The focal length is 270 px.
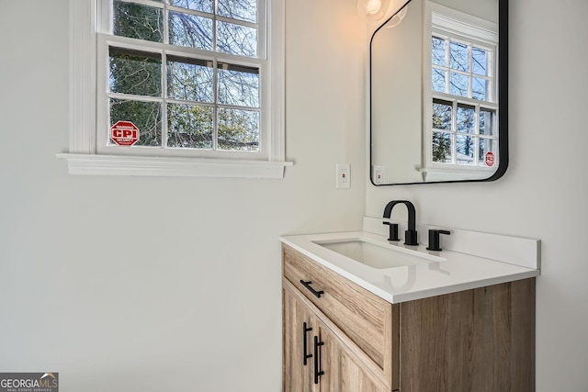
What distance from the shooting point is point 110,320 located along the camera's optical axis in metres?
1.19

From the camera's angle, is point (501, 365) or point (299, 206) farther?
point (299, 206)

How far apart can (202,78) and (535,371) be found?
5.50ft

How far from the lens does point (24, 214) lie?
3.60 feet

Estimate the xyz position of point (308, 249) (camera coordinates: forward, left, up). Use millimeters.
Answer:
(1102, -58, -216)

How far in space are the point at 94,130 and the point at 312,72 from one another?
107 centimetres

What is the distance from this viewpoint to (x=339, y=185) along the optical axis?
5.02 feet

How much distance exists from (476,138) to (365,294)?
679 millimetres

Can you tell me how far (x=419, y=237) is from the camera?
121 centimetres

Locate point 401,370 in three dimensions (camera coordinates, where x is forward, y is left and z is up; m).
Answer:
(0.64, -0.25, -0.41)

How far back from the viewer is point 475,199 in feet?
3.24

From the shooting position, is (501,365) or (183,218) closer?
(501,365)

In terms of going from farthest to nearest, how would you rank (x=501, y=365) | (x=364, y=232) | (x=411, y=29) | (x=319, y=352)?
(x=364, y=232) → (x=411, y=29) → (x=319, y=352) → (x=501, y=365)

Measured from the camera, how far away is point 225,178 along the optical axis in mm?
1336

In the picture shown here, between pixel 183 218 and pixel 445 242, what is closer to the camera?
pixel 445 242

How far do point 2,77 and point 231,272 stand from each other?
1221 mm

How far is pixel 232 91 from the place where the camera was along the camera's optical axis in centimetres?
138

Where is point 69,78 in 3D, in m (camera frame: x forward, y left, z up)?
(1.13, 0.93, 0.49)

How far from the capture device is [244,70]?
4.59ft

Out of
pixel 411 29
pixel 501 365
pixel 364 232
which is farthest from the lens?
pixel 364 232

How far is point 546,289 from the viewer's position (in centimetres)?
78

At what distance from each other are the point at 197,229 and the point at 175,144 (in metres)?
0.42

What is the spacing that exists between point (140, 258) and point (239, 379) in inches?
30.6
